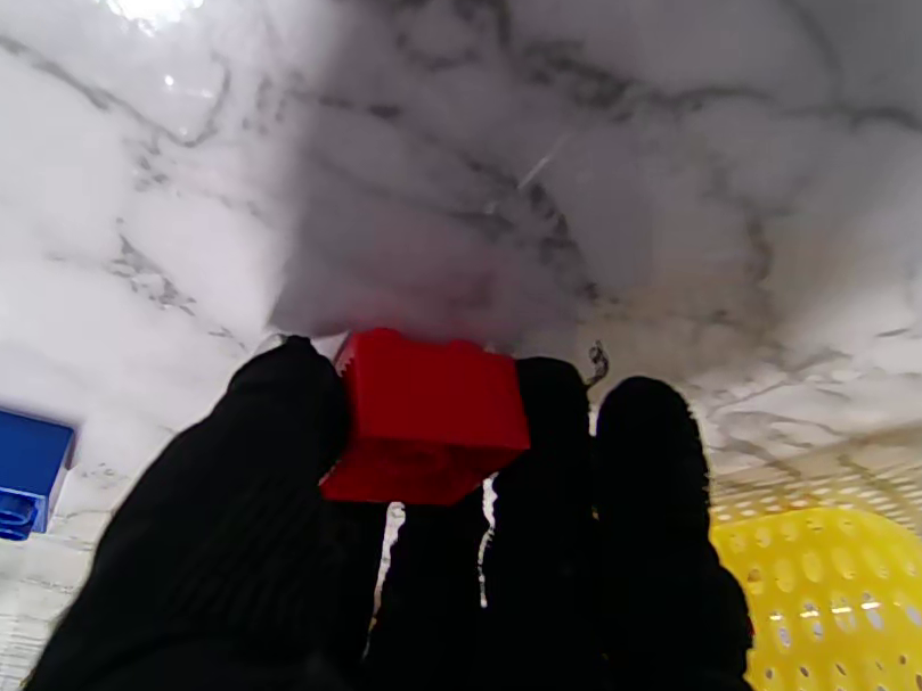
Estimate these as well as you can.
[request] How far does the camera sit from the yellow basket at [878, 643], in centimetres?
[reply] About 13.6 cm from the camera.
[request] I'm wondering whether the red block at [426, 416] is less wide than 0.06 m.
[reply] yes
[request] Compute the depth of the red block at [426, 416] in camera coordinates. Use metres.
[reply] The camera is 0.108 m from the red block at [426, 416].
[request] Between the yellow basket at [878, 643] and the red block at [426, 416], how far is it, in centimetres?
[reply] That's roughly 11.7 cm.
